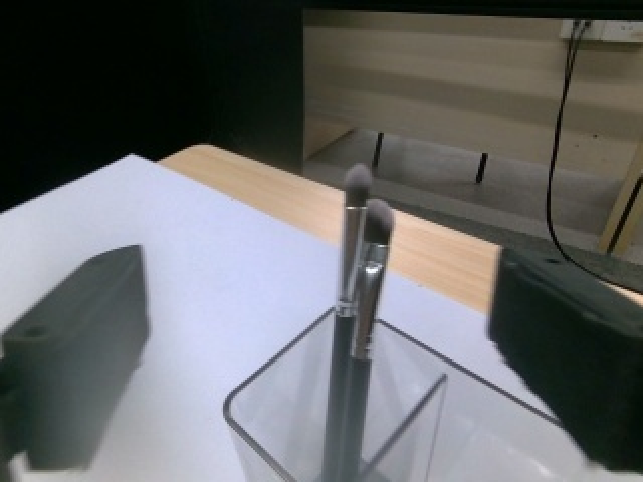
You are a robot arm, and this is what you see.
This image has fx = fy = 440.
I'm wondering how far pixel (503, 153) is from pixel (587, 183). Use inches. Tell me briefly. roughly 21.3 in
Pixel (573, 61) is how far from the camera, in inches? Tell me briefly. Estimated at 44.2 in.
how far is it pixel (400, 123) to pixel (228, 63)
Use inches. Tell me briefly. Close to 26.6 in.
How far off is pixel (587, 183) from whoever took this picture, in inches? Tell me briefly. Approximately 66.6 in.
